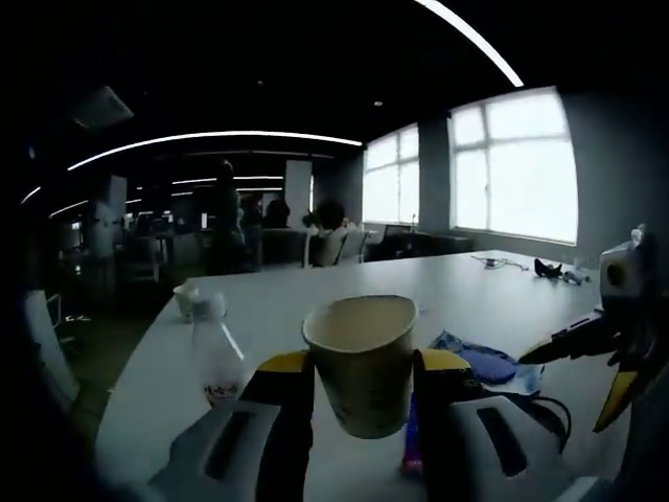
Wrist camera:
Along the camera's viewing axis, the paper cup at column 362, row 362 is 8.8cm out.
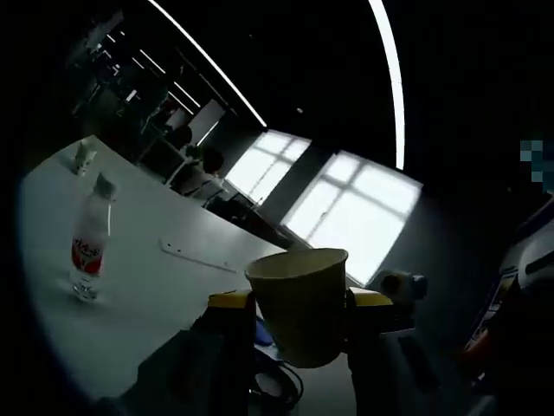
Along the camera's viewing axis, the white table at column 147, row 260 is 28.9cm out.
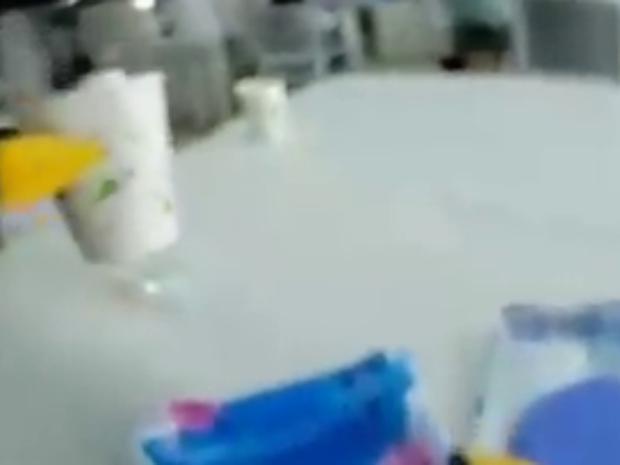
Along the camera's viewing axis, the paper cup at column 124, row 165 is 20.0cm out.
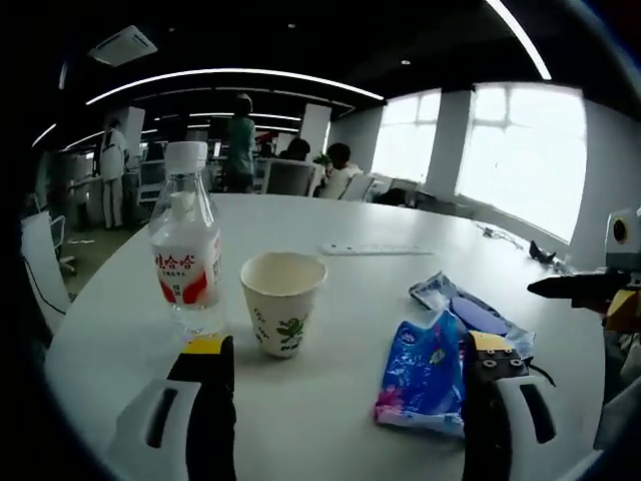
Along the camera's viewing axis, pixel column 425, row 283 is 31.6cm out.
